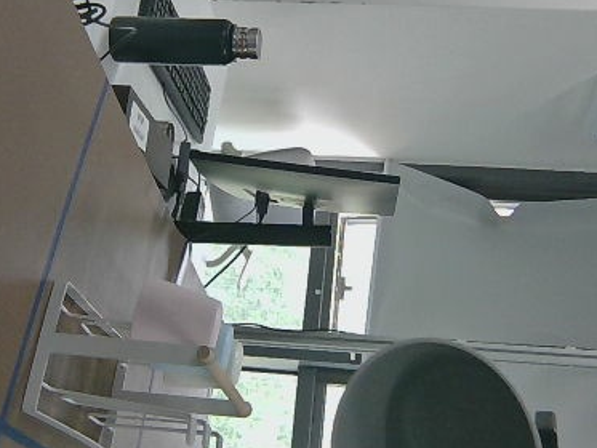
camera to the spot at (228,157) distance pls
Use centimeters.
107.7 centimeters

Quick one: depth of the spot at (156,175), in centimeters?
113.0 centimeters

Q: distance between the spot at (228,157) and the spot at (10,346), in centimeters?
49.3 centimeters

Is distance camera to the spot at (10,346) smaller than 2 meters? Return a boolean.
True

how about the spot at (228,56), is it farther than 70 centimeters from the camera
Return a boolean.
True

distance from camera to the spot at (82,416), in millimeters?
802 millimeters

